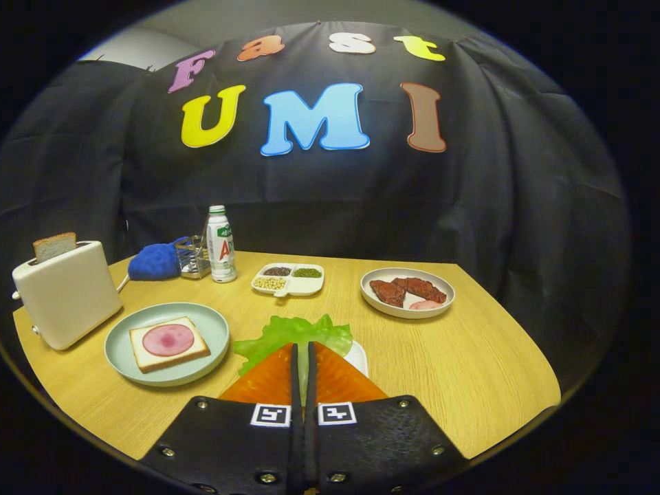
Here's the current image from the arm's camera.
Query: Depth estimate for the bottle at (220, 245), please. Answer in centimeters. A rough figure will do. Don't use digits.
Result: forty-nine centimetres
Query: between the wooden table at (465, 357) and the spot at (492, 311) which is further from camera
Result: the spot at (492, 311)
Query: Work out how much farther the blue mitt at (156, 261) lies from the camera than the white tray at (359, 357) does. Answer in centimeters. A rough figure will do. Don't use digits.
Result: twenty-two centimetres
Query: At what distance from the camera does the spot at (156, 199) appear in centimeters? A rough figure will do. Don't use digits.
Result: seventy-nine centimetres
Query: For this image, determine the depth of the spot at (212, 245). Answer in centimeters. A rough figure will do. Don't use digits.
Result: forty-eight centimetres
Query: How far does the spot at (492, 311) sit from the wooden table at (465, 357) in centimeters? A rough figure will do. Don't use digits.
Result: nineteen centimetres
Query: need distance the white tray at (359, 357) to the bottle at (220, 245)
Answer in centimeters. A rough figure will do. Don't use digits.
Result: forty-one centimetres
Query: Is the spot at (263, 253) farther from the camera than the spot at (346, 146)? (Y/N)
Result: Y
